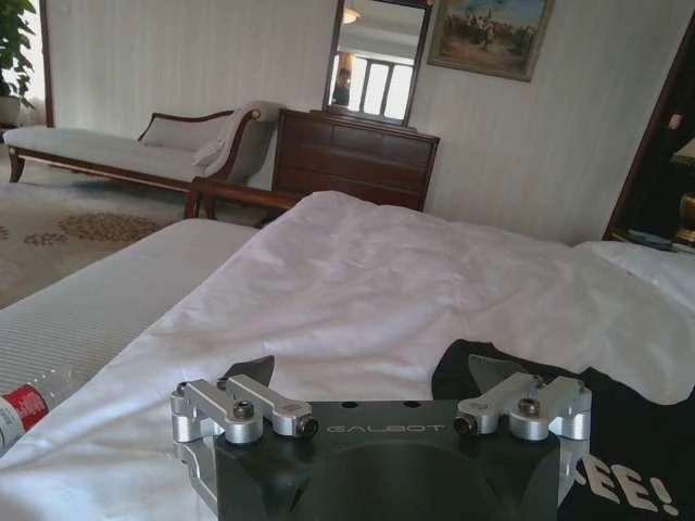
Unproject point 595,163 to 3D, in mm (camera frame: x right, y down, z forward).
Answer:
(1977, -821, 3416)

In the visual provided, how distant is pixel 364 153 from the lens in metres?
3.097

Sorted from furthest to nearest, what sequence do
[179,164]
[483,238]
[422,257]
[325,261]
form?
[179,164] → [483,238] → [422,257] → [325,261]

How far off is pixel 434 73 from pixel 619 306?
2.792 m

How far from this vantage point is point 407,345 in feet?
2.246

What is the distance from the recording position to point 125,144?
333.4cm

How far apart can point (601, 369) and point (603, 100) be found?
3.291 metres

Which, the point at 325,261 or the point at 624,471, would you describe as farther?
the point at 325,261

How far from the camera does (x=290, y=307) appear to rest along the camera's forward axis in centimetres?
71.4

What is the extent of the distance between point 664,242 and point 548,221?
1408 millimetres

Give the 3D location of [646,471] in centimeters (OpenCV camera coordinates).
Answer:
(35.8, 24.8, 51.2)

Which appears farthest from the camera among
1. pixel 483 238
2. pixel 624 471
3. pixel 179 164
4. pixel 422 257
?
pixel 179 164

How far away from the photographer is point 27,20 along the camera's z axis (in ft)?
12.589

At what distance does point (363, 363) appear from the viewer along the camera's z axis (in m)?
0.602

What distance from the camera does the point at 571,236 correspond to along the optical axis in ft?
11.881

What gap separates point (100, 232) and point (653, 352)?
9.003ft

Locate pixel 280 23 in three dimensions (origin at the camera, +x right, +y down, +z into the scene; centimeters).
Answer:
(-53.0, -188.0, 330.5)

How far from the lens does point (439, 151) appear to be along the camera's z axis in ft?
11.507

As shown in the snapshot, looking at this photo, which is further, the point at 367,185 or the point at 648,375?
the point at 367,185

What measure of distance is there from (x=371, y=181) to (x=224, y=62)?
1.582 meters

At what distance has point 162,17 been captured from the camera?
3.369m

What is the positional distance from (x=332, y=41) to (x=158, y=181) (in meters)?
1.674

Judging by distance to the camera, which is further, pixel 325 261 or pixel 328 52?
pixel 328 52
